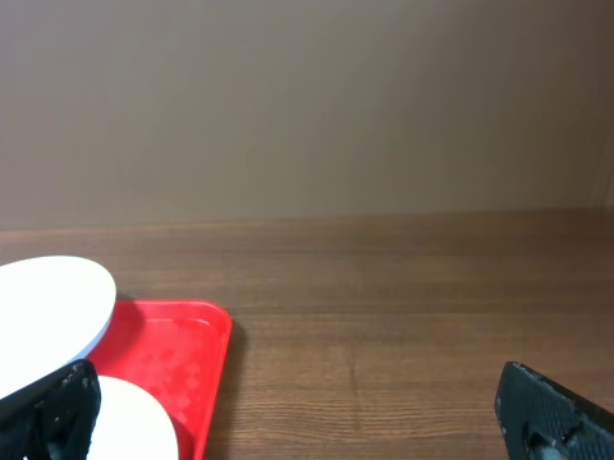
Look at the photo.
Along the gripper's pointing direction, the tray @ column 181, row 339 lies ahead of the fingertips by 231 millimetres.
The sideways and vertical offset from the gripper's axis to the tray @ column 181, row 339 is 109 millimetres left and 180 millimetres down.
